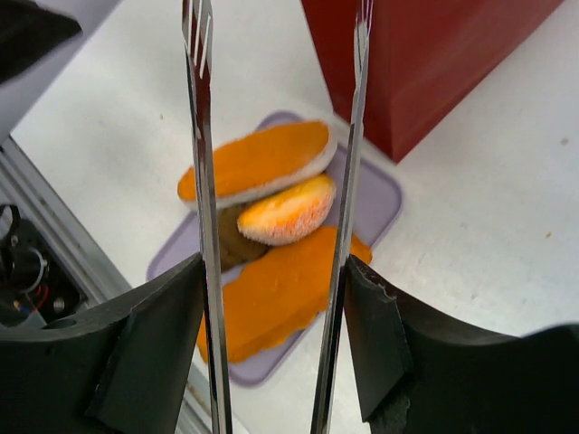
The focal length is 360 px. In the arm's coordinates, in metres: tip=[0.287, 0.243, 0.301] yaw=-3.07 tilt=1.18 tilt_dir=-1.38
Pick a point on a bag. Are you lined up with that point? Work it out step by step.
Bag: at (432, 47)
Spot straight below the gripper: (351, 300)
Error right in the image ≈ 0.090 m
Error up in the image ≈ 0.179 m
Image right, in the arm's axes = (cos(yaw), sin(yaw)) = (cos(-3.07), sin(-3.07)) = (-0.997, -0.072)
Image up, in the arm's axes = (-sin(yaw), cos(yaw)) = (0.072, -0.997)
Move = error right · image right + error up · image up = 0.090 · (-0.997, -0.072) + 0.179 · (0.072, -0.997) = (-0.077, -0.185) m
Target = tip + move = (0.287, 0.243) + (-0.077, -0.185) = (0.210, 0.058) m
Length of the move = √((-0.077)² + (-0.185)²) = 0.200 m
Lined up (within 0.02 m)? 0.200 ≥ 0.02, so no
